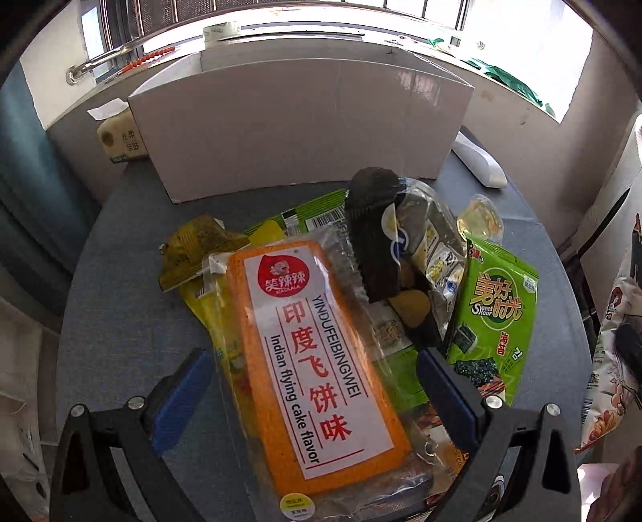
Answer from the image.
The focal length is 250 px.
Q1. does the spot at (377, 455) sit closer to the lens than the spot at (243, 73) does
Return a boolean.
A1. True

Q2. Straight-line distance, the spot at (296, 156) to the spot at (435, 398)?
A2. 19.6 centimeters.

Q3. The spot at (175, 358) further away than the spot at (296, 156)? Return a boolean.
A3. False

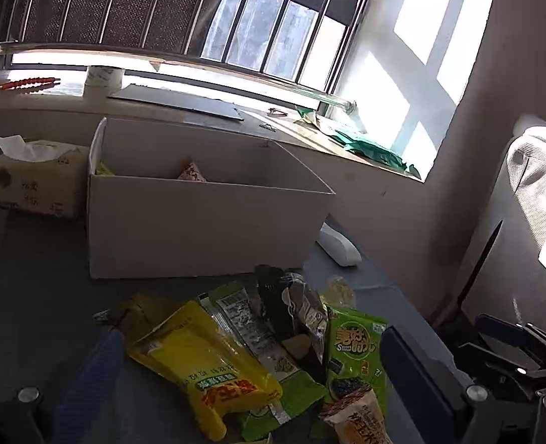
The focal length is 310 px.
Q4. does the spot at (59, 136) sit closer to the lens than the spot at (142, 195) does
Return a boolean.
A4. False

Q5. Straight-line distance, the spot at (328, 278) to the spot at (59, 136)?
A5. 47.3 centimeters.

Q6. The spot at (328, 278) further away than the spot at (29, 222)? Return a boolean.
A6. True

